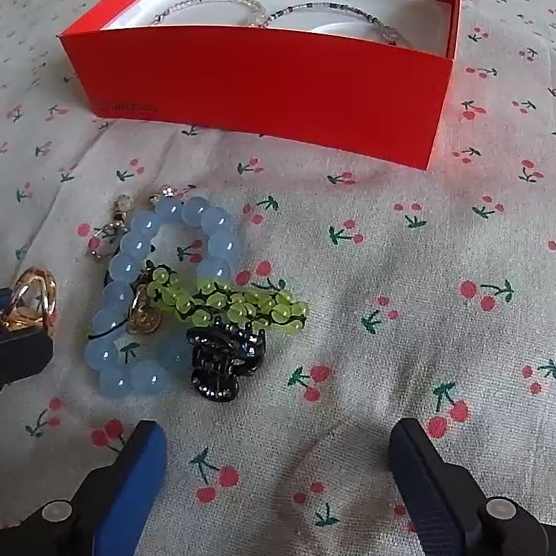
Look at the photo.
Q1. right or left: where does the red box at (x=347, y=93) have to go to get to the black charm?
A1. left

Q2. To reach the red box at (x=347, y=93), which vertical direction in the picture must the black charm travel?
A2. up

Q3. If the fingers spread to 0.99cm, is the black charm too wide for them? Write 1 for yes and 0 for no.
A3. 1

